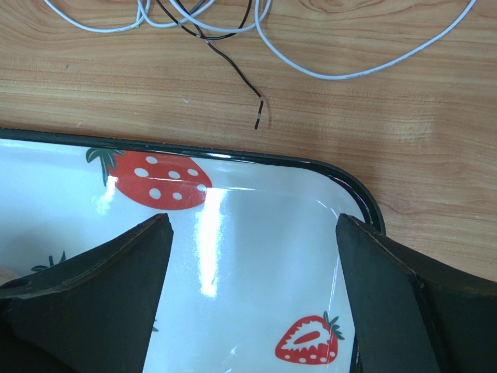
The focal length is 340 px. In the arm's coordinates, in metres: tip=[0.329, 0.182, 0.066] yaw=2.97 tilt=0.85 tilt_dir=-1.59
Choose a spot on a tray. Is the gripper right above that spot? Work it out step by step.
Tray: pixel (332, 175)
Going straight down, the gripper lands at: (267, 210)
Offset right in the picture ≈ 0.036 m
Offset up in the picture ≈ 0.020 m
Picture right, in the arm's axes = (cos(yaw), sin(yaw)) = (cos(2.97), sin(2.97)) = (-0.985, 0.171)
Picture up, in the arm's axes = (-sin(yaw), cos(yaw)) = (-0.171, -0.985)
Move = offset right · picture right + offset up · picture up = 0.036 · (-0.985, 0.171) + 0.020 · (-0.171, -0.985) = (-0.039, -0.014) m
New position = tip + move = (0.329, 0.182) + (-0.039, -0.014) = (0.290, 0.168) m
Distance to move = √((-0.039)² + (-0.014)²) = 0.041 m
Lined up (within 0.02 m)? 0.041 ≥ 0.02, so no
